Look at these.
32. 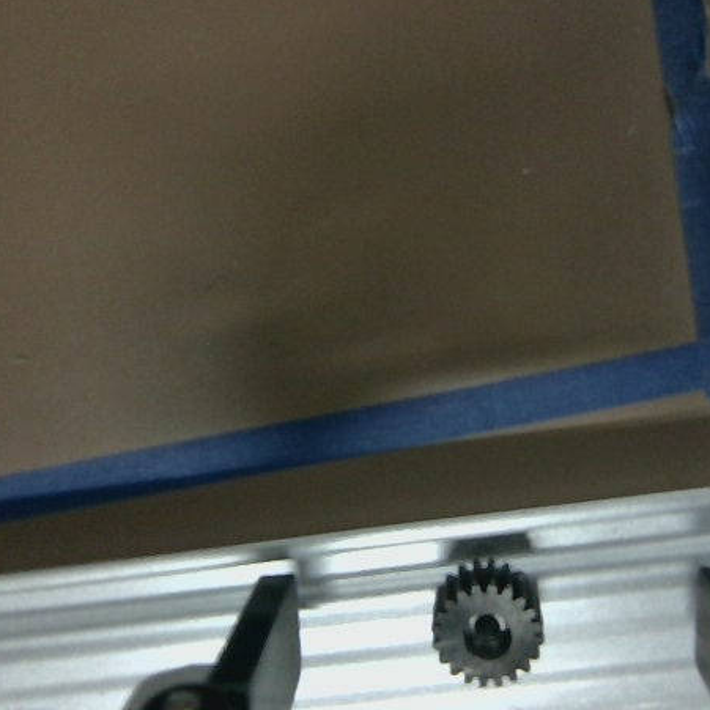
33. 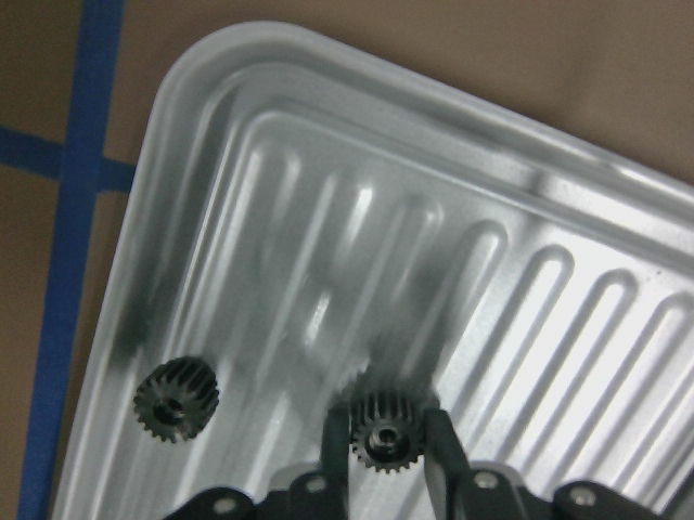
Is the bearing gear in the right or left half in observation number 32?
Right.
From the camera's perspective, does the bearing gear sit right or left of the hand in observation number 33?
Left.
